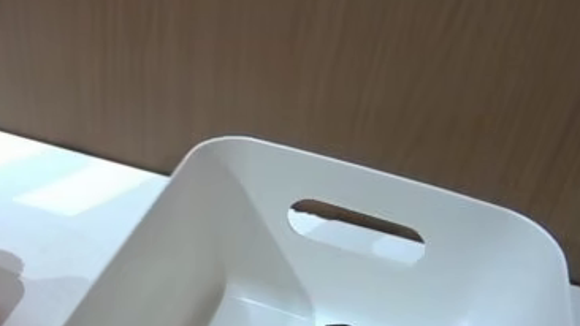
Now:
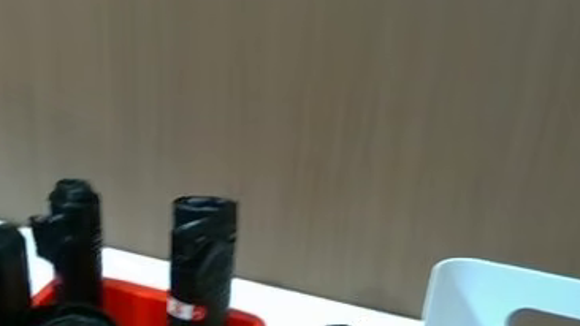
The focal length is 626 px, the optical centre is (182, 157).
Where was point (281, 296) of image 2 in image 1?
[79, 161]
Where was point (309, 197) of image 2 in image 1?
[98, 43]
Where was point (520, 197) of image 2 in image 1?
[340, 50]
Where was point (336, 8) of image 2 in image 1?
out of view
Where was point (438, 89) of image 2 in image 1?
out of view
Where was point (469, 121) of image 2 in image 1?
out of view
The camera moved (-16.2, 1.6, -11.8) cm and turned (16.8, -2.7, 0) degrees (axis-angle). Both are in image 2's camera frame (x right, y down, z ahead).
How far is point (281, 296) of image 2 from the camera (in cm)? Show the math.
In image 1: (79, 161)
Lens distortion: small
With the camera's turn undone = (79, 161) rotated by (-16.8, 2.7, 0) degrees = (105, 350)
Disparity in x = 105 - 281 = -176 px
Pixels from centre = 105 - 182 = -77 px
Depth = (focal length × move right - pixels from centre × move ahead) / disparity = (626 × (-16.2) - (-77) × (-11.8)) / (-176) = (-10141.2 - 908.6) / (-176) = -11049.8 / (-176) = 62.8 cm
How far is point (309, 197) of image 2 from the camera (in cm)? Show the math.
In image 1: (98, 43)
Lens distortion: small
With the camera's turn undone = (98, 43) rotated by (-16.8, 2.7, 0) degrees = (129, 228)
Disparity in x = 129 - 309 = -180 px
Pixels from centre = 129 - 182 = -53 px
Depth = (focal length × move right - pixels from centre × move ahead) / disparity = (626 × (-16.2) - (-53) × (-11.8)) / (-180) = (-10141.2 - 625.4) / (-180) = -10766.6 / (-180) = 59.8 cm
